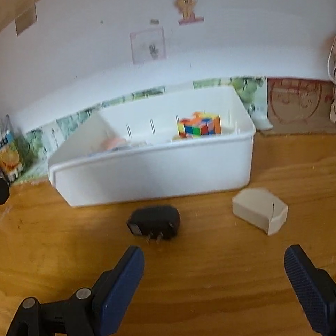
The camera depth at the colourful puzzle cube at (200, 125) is 13 inches.
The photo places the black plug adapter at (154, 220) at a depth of 9 inches.
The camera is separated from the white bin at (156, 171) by 10 inches.
